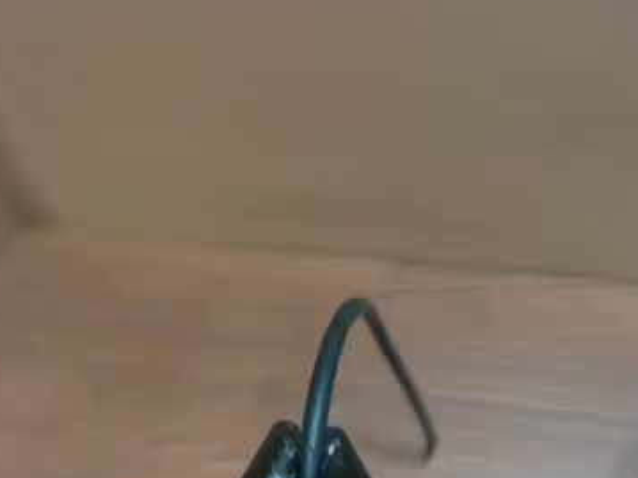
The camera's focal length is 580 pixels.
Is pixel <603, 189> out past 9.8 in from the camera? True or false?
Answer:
True.
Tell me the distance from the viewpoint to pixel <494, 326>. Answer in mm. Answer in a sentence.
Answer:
Measured from the camera, pixel <494, 326> is 608 mm away.
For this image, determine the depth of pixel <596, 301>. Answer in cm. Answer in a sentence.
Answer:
The range from the camera to pixel <596, 301> is 61.6 cm.
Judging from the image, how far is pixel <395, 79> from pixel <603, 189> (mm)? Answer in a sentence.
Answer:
As the crow flies, pixel <395, 79> to pixel <603, 189> is 229 mm.
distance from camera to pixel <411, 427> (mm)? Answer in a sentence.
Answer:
Pixel <411, 427> is at a depth of 541 mm.
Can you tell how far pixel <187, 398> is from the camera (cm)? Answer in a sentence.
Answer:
Pixel <187, 398> has a depth from the camera of 58.4 cm.
